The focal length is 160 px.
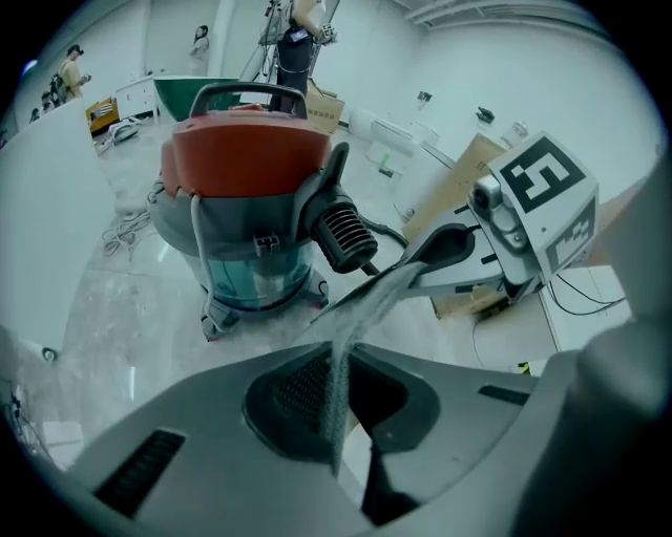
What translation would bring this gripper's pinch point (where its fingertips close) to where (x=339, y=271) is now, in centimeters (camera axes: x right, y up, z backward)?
(-0.3, 4.8, -4.0)

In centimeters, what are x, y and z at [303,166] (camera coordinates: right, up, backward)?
(-2.9, 9.5, -13.5)

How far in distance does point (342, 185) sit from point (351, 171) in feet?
0.973

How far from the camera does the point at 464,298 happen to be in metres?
0.489

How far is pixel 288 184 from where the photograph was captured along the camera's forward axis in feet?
0.456

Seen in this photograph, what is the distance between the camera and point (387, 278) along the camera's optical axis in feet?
0.508

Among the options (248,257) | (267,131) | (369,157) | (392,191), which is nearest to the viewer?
(267,131)

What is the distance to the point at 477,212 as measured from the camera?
11.5 centimetres

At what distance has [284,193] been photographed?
0.471 ft

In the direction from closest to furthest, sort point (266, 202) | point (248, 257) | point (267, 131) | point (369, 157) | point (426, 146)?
point (267, 131) < point (266, 202) < point (248, 257) < point (426, 146) < point (369, 157)

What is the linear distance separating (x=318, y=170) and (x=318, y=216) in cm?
5.5

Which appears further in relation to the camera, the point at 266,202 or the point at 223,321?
the point at 223,321

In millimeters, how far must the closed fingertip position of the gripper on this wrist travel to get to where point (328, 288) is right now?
330

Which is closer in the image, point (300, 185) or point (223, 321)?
point (300, 185)

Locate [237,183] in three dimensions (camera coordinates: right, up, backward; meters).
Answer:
(-0.082, 0.071, -0.114)

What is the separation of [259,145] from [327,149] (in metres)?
0.077

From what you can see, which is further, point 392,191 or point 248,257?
point 392,191

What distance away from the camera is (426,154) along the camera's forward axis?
0.679 meters

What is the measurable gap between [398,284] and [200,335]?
48.4 cm

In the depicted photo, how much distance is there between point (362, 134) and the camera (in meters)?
2.094

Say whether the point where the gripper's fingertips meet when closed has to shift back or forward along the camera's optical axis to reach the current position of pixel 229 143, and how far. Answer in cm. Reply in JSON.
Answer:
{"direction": "back", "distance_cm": 2.1}

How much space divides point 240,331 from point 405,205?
106.5cm

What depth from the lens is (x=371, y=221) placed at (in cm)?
77.8

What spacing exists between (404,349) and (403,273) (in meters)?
0.465

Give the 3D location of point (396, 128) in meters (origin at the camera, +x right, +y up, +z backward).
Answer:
(0.600, 1.330, -1.186)

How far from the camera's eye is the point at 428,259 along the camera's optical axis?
0.534ft

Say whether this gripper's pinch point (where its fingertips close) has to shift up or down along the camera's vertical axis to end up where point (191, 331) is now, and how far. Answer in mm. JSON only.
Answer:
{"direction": "down", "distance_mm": 125}
